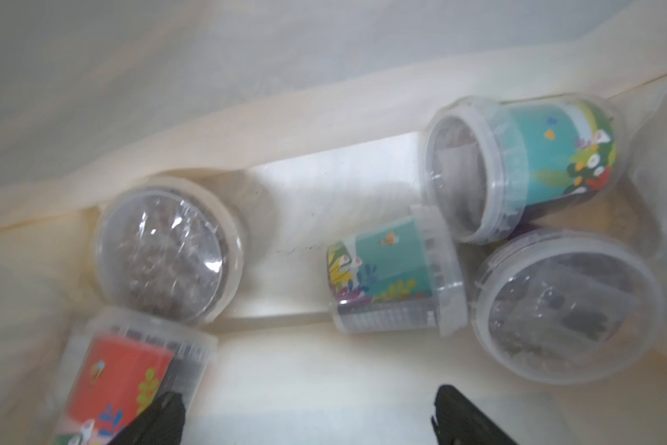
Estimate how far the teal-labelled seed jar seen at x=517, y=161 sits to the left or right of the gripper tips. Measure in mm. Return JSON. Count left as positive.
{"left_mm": -99}
